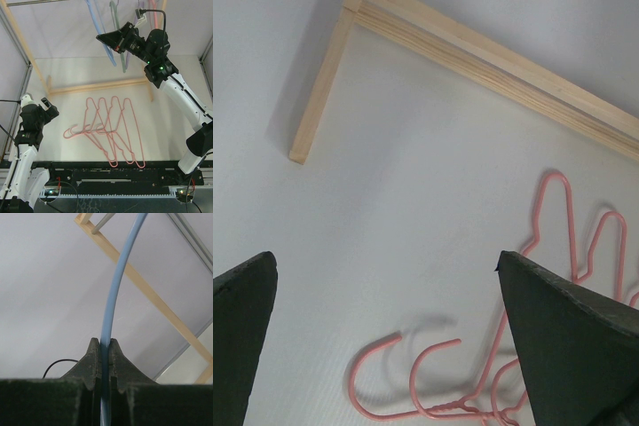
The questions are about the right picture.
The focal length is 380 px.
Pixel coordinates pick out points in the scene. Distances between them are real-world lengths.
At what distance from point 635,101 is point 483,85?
8.23 inches

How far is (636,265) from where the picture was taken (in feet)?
1.355

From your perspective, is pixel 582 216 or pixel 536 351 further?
pixel 582 216

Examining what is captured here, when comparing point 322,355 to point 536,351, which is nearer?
point 536,351

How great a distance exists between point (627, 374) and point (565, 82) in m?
0.321

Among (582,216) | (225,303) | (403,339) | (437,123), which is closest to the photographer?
(225,303)

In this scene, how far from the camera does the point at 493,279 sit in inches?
13.23

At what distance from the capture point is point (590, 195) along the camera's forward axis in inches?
15.80

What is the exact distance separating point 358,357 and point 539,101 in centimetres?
27.7

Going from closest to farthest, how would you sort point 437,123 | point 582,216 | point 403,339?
point 403,339 < point 437,123 < point 582,216

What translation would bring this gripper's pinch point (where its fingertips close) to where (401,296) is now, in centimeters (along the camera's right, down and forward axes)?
(-0.5, 4.7, 14.9)

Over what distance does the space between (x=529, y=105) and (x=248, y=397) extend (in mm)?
345

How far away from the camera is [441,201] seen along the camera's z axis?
32.6 cm

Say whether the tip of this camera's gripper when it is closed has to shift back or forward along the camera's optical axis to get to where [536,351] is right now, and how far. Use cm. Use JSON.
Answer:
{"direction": "back", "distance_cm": 3.3}

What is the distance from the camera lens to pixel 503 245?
0.346 metres

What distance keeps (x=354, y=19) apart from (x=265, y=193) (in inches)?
6.20

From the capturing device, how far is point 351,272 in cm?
28.4

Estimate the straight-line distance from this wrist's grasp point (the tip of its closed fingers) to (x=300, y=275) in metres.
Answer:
0.143

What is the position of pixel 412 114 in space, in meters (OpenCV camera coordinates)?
(-0.013, -0.084, 0.328)

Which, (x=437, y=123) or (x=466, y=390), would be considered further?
(x=437, y=123)

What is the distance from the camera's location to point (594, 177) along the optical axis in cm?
40.7

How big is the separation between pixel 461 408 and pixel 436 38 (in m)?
0.301

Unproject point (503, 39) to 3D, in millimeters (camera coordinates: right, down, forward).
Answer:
(76, -172, 386)

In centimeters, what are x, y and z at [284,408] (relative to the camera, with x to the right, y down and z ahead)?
(-9.6, 13.3, 24.9)

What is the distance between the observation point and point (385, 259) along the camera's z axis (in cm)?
29.6

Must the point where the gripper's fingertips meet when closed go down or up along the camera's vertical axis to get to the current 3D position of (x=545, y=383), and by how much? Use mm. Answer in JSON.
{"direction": "down", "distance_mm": 29}

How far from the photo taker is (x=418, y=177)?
1.052 feet
